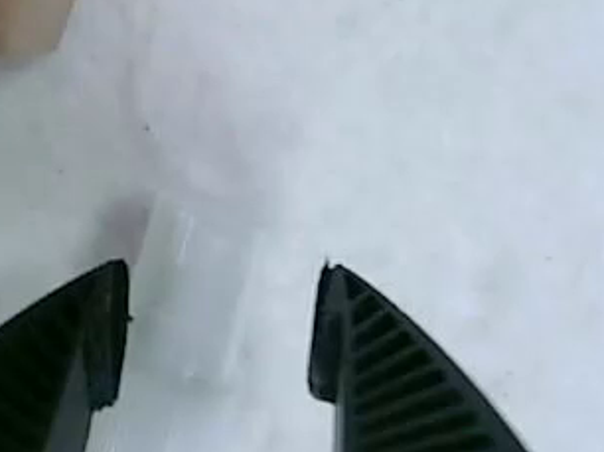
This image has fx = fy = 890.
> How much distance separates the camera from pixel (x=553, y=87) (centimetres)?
14.9 centimetres
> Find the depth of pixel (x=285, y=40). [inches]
5.6 inches
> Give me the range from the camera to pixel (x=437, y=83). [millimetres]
146 millimetres
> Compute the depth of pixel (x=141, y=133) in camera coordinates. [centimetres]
14.1 centimetres
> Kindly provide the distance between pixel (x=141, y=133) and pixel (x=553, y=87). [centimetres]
6.7 centimetres
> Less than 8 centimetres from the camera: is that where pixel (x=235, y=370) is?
no
